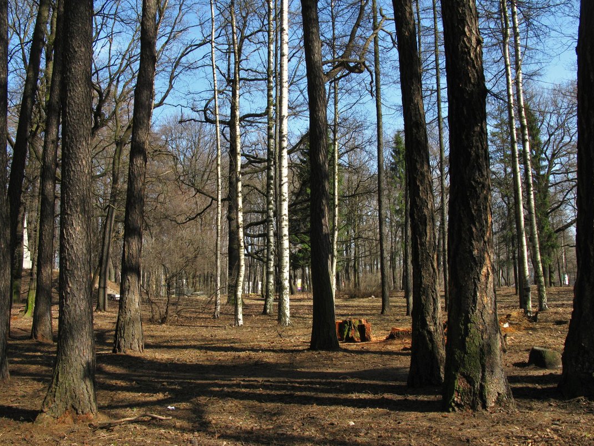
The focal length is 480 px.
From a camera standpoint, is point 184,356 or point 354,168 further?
point 354,168

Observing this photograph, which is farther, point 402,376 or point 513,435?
point 402,376

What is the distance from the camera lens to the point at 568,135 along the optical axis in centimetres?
2798

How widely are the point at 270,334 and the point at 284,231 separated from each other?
300 cm

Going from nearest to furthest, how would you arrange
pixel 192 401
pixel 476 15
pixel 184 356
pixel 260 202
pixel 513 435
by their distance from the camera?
pixel 513 435, pixel 476 15, pixel 192 401, pixel 184 356, pixel 260 202

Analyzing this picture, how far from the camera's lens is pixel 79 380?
5.30 metres

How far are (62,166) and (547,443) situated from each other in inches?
225

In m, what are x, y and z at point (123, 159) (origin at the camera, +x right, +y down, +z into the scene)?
(-8.66, -3.16, 23.73)

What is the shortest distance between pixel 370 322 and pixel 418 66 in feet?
33.7

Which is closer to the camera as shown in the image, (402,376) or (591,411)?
(591,411)

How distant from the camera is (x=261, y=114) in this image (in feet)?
65.4

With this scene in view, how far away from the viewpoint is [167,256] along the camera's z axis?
96.4ft

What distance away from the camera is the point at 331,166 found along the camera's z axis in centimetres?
2426

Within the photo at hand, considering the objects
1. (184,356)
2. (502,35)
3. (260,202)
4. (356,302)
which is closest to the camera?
(184,356)

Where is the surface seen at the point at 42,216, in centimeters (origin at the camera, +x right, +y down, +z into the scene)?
(-621, -15, 1162)

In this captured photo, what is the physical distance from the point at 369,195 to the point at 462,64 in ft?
71.6

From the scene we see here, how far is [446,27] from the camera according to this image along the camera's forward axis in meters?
5.28

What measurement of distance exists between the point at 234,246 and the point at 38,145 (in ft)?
29.8

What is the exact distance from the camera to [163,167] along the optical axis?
23446mm

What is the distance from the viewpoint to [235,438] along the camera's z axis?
4848mm

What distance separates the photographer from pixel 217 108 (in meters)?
16.3

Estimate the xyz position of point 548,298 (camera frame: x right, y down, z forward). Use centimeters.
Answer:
(1146, 345, 2169)

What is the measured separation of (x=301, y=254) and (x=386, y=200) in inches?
363
